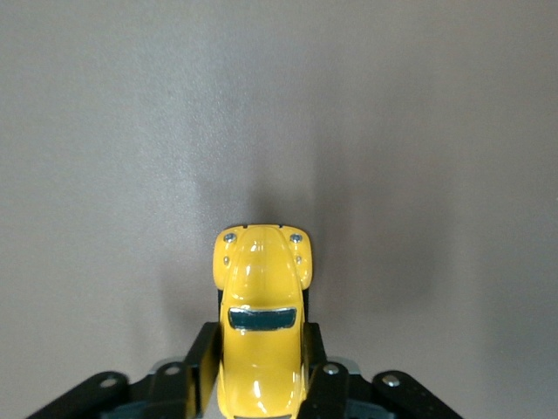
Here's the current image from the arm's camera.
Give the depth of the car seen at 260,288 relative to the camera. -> 14.7 centimeters, roughly.
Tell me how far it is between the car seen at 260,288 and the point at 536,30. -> ~18.7 centimeters
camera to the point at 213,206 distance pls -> About 17.2 centimeters.
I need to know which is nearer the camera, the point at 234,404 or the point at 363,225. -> That's the point at 234,404.
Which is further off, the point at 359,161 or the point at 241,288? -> The more distant is the point at 359,161.
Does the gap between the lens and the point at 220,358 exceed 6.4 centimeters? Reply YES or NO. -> YES
